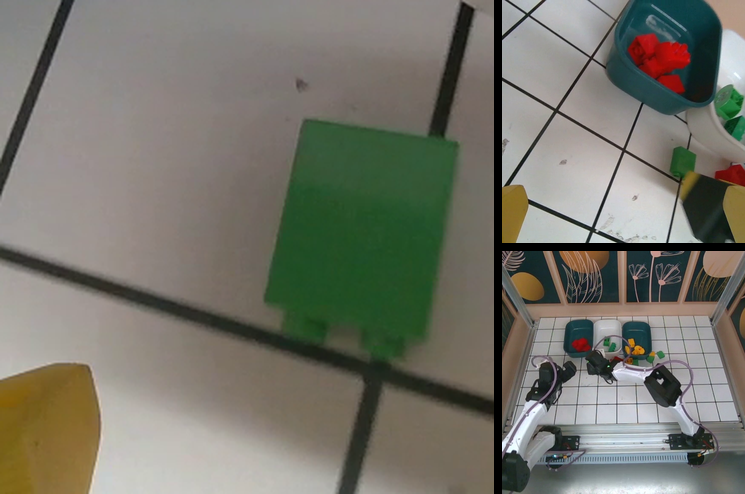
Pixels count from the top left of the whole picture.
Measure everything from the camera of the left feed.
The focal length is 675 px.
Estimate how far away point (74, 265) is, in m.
0.155
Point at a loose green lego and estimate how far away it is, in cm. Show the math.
Position in the image: (363, 228)
Endpoints: (344, 326), (379, 130)
Size in the image = √((379 − 344)² + (326 − 130)²) = 199 px
Physical size ≈ 3.8 cm
Depth = focal length × physical size / size in the image = 675 × 3.8 / 199 = 12.9 cm
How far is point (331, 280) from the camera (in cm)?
12.7
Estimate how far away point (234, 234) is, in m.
0.149
